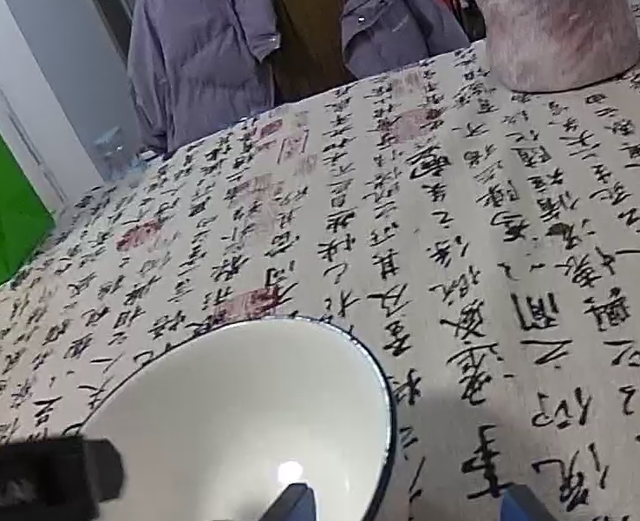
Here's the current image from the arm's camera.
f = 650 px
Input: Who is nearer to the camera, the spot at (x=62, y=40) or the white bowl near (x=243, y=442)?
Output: the white bowl near (x=243, y=442)
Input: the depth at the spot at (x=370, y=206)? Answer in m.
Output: 0.370 meters
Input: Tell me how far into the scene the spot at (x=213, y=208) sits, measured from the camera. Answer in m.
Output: 0.464 meters
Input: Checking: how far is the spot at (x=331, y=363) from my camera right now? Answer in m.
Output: 0.188 meters
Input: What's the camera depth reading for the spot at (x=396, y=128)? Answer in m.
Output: 0.451 meters
